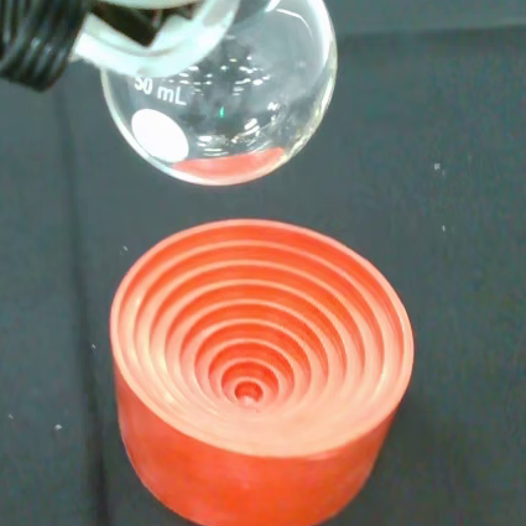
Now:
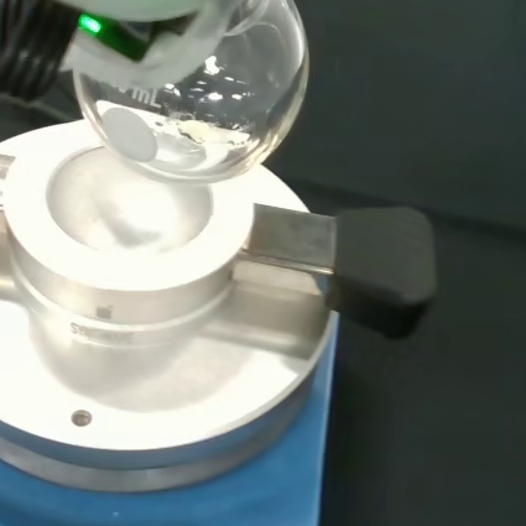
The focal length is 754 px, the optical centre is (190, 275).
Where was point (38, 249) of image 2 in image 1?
out of view
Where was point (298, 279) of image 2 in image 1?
out of view
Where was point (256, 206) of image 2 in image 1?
out of view
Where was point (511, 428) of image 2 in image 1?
out of view
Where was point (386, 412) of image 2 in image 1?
out of view
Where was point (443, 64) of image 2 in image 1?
out of view
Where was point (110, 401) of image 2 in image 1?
out of view
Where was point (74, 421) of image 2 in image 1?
out of view
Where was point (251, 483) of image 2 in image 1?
out of view
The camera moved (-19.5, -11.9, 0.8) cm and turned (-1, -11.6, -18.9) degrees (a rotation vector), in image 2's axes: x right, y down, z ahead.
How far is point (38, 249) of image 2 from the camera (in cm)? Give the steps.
In image 1: out of view, so can't triangulate
Depth ≈ 21.9 cm
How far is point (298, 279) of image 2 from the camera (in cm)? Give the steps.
In image 1: out of view, so can't triangulate
Depth ≈ 23.7 cm
